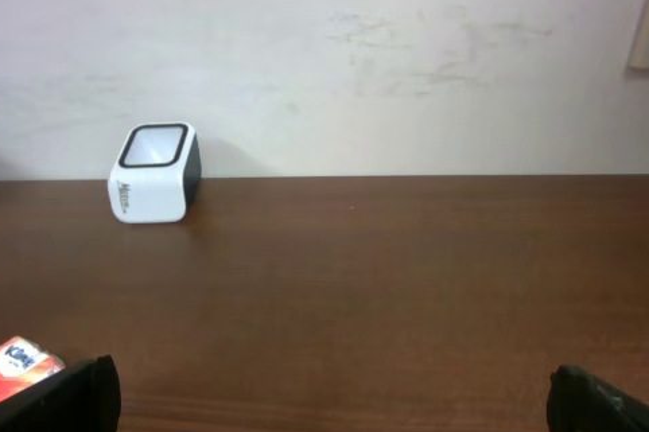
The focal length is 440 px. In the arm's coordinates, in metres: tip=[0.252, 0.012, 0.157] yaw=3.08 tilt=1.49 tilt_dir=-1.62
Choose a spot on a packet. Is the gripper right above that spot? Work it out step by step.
Packet: pixel (16, 365)
Spot straight below the gripper: below the image
Error right in the image ≈ -0.223 m
Error up in the image ≈ 0.148 m
Image right, in the arm's axes = (cos(yaw), sin(yaw)) = (cos(3.08), sin(3.08)) = (-0.998, 0.062)
Image up, in the arm's axes = (-sin(yaw), cos(yaw)) = (-0.062, -0.998)
Move = error right × image right + error up × image up = -0.223 × (-0.998, 0.062) + 0.148 × (-0.062, -0.998) = (0.213, -0.162) m
Goal = tip + move = (0.252, 0.012) + (0.213, -0.162) = (0.465, -0.150) m
Distance to move = √(0.213² + (-0.162)²) = 0.268 m
Lined up (within 0.02 m)? 0.268 ≥ 0.02, so no
